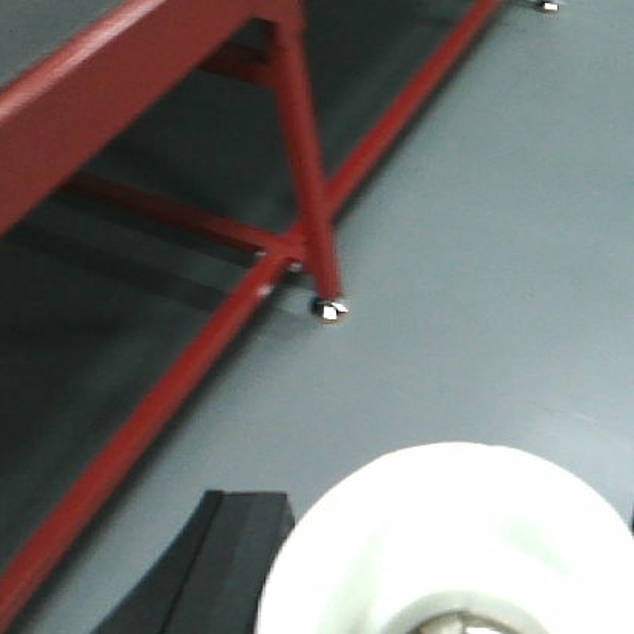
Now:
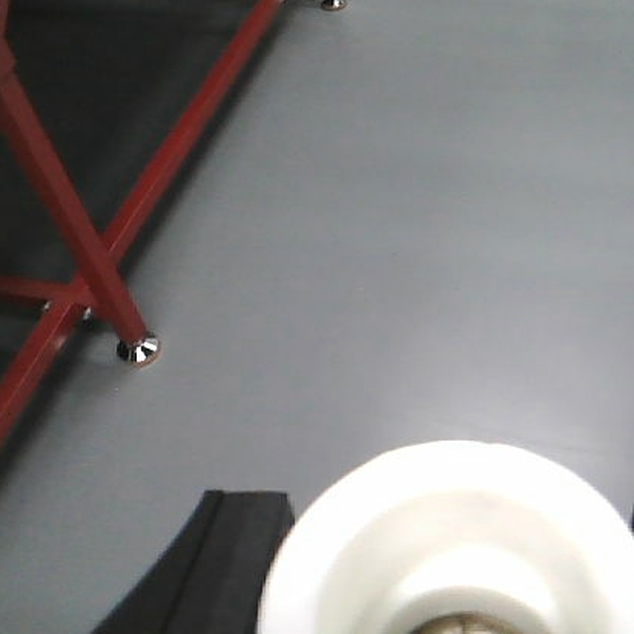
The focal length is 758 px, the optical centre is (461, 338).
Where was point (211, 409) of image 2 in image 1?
[386, 380]
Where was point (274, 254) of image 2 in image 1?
[467, 240]
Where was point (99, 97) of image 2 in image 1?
[326, 62]
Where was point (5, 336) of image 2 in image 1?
[214, 275]
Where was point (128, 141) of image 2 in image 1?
[347, 109]
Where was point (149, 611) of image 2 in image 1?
on the gripper
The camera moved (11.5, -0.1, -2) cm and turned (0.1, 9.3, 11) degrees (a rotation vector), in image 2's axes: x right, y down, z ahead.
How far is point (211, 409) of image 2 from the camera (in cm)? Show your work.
Match in image 1: (386, 380)
Lens distortion: small
Corrected for the turn = (386, 380) rotated by (-0.1, -9.3, -11) degrees = (269, 409)
Disparity in x = 269 − 211 = 58 px
Pixels from centre = 269 − 461 = -192 px
Depth = (focal length × move right − pixels from centre × move ahead) / disparity = (758 × 11.5 − (-192) × (-2)) / 58 = (8717 − 384) / 58 = 8333 / 58 = 143.7 cm
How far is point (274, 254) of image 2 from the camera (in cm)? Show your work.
Match in image 1: (467, 240)
Lens distortion: small
Corrected for the turn = (467, 240) rotated by (-0.1, -9.3, -11) degrees = (325, 253)
Disparity in x = 325 − 274 = 51 px
Pixels from centre = 325 − 461 = -136 px
Depth = (focal length × move right − pixels from centre × move ahead) / disparity = (758 × 11.5 − (-136) × (-2)) / 51 = (8717 − 272) / 51 = 8445 / 51 = 165.6 cm
